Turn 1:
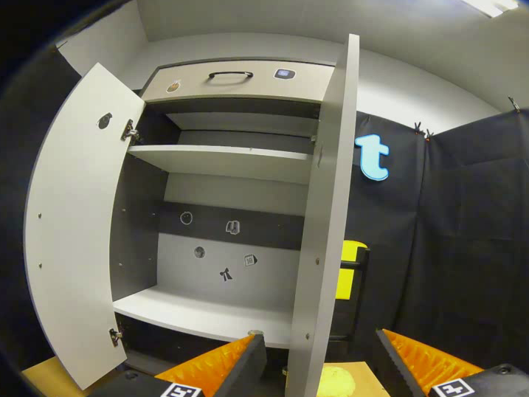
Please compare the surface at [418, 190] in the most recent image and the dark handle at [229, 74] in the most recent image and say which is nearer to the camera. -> The dark handle at [229, 74] in the most recent image, by the look of it.
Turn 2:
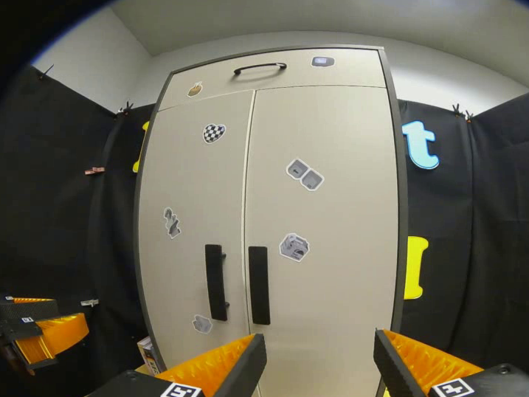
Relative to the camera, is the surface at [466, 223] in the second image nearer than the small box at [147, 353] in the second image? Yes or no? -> no
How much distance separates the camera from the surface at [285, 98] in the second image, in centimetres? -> It's roughly 41.2 centimeters from the lens.
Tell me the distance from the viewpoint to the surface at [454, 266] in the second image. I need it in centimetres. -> The surface at [454, 266] in the second image sits about 80.2 centimeters away.
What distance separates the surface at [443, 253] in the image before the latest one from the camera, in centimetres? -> 82.0 centimeters from the camera.
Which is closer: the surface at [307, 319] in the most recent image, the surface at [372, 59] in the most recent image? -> Pretty sure it's the surface at [307, 319] in the most recent image.
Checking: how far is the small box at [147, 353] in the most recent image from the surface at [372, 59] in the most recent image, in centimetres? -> They're about 100.9 centimeters apart.
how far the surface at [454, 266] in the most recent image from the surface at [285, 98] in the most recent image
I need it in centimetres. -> The distance is about 109.2 centimeters.
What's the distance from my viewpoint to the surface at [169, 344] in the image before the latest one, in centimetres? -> Maybe 64.5 centimeters.
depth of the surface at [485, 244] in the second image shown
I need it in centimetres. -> Its depth is about 70.4 centimeters.
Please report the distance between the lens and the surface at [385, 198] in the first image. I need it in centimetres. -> Looks like 109.3 centimeters.
